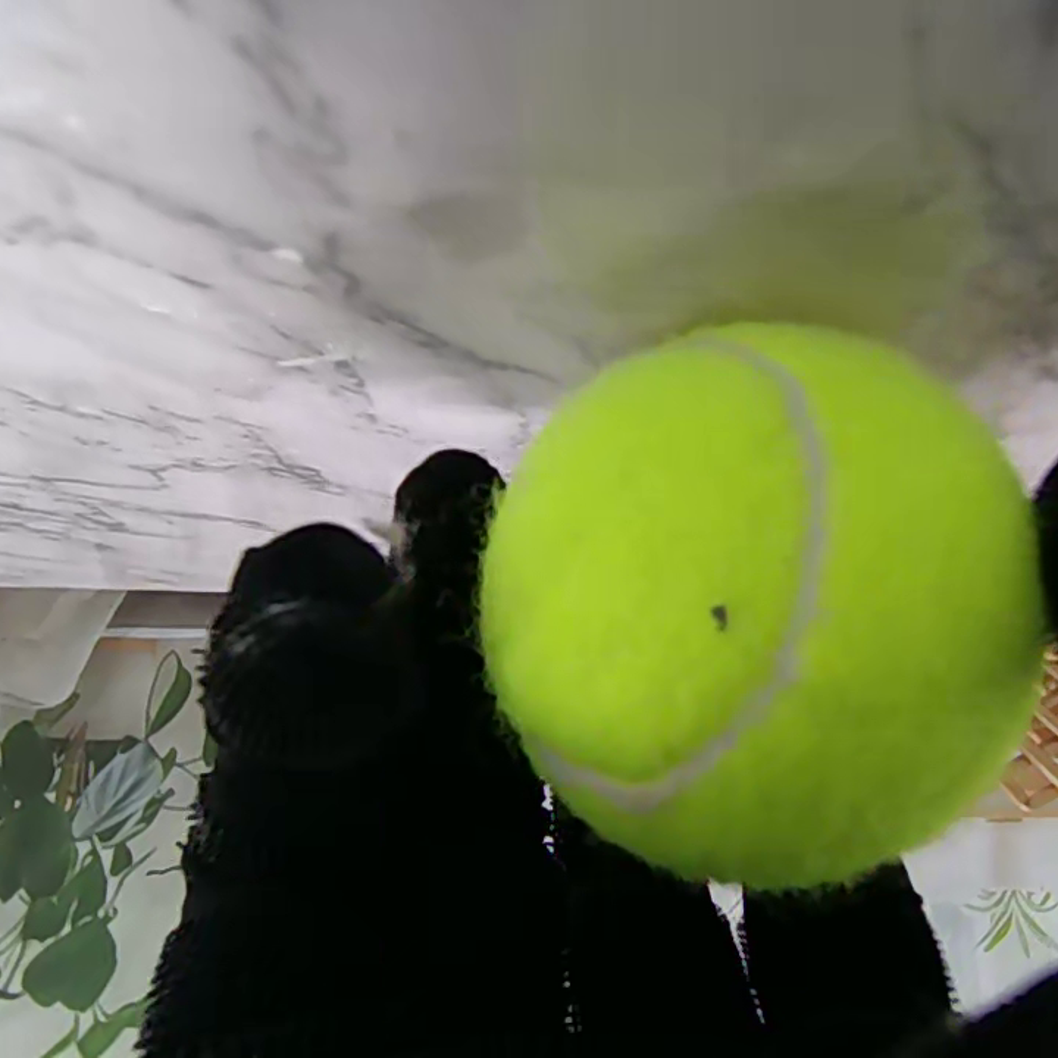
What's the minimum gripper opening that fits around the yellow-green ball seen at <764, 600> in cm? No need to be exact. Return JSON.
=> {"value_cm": 5}
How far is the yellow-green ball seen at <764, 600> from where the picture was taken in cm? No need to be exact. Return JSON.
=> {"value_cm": 7}
